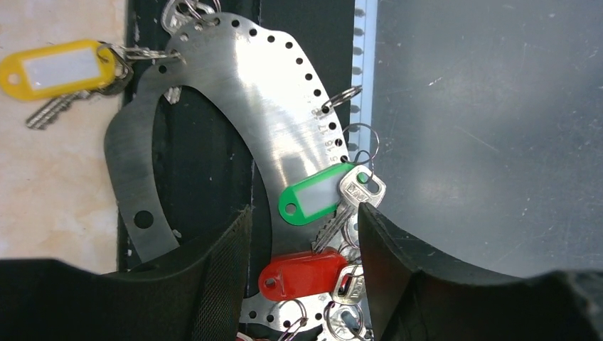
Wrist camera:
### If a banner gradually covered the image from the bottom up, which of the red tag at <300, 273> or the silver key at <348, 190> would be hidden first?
the red tag

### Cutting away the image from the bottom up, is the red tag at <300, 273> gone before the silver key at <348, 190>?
yes

